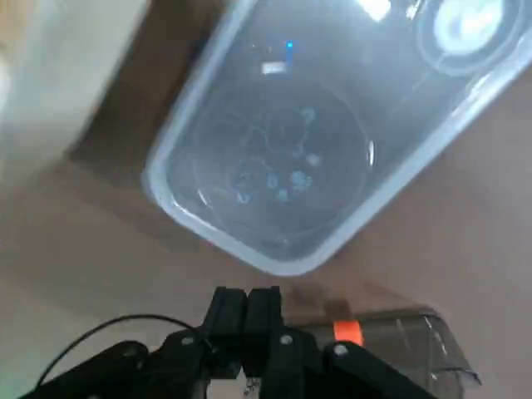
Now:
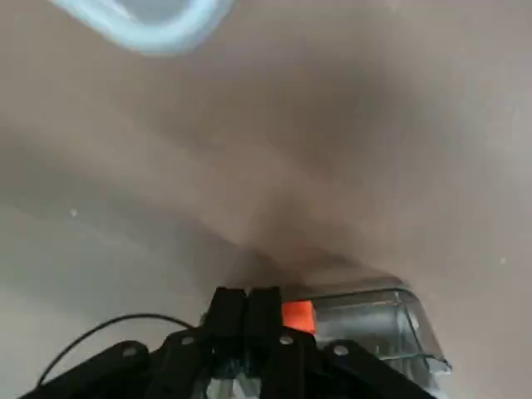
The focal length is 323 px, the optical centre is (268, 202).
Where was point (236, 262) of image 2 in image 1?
hidden
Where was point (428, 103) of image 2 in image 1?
[445, 299]
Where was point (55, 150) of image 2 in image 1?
[201, 312]
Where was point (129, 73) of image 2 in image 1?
[261, 279]
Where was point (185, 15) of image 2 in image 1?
[303, 258]
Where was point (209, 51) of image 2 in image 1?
[313, 271]
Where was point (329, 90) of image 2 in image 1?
[384, 291]
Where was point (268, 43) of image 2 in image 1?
[349, 270]
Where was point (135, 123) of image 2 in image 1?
hidden
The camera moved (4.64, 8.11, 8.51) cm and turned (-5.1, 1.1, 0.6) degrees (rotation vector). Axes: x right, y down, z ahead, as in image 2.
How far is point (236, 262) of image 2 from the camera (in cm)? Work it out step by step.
Same point in image 1: hidden, so can't triangulate
Depth ≈ 17.9 cm
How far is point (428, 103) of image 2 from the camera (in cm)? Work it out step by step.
Same point in image 1: (445, 299)
Lens distortion: small
With the camera's turn undone = (445, 299) rotated by (5.1, -1.1, -0.6) degrees = (434, 266)
Disparity in y = 266 - 103 = 163 px
Pixels from centre = 266 - 202 = 64 px
Depth = (focal length * move down - pixels from centre * move ahead) / disparity = (323 * 8.11 - 64 * 8.51) / 163 = (2619.53 - 544.64) / 163 = 2074.89 / 163 = 12.7 cm
